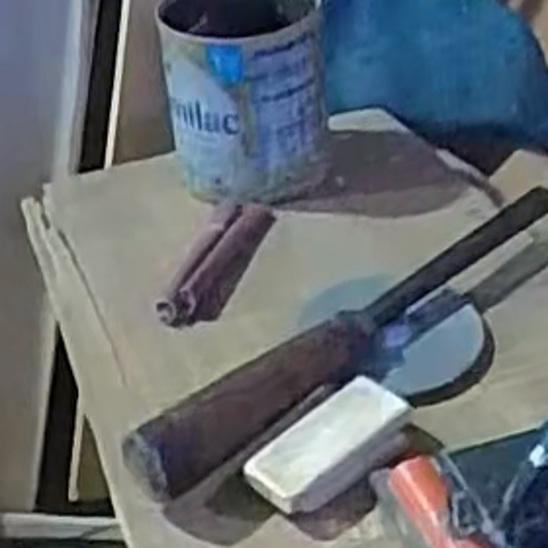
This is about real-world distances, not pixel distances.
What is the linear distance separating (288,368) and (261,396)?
19mm

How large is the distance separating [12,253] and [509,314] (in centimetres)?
46.3

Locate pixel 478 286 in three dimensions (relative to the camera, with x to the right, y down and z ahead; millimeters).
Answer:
(110, 7, 620)

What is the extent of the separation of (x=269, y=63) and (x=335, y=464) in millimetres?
260

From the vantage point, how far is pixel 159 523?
50.7 cm

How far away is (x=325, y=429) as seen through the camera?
20.36 inches

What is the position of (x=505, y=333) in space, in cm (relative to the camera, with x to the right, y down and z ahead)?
(12.2, 3.1, 60.6)

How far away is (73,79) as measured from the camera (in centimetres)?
111.9

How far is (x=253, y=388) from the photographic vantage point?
1.737 feet

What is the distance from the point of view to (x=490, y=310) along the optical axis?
0.611m

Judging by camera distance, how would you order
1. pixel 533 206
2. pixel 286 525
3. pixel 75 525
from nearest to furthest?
pixel 286 525 → pixel 533 206 → pixel 75 525

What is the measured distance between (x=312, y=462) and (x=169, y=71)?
282mm

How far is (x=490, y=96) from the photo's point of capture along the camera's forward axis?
0.785 metres

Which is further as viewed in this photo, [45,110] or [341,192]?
[45,110]

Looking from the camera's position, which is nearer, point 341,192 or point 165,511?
point 165,511

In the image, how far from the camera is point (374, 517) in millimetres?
498

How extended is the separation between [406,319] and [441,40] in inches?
10.91

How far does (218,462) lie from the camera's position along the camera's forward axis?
1.702 feet

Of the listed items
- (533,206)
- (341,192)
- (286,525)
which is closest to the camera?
(286,525)

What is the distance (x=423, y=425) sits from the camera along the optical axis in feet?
1.794

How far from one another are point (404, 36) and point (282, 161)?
6.04 inches

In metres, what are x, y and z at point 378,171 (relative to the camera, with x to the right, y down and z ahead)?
(0.067, -0.066, 0.728)
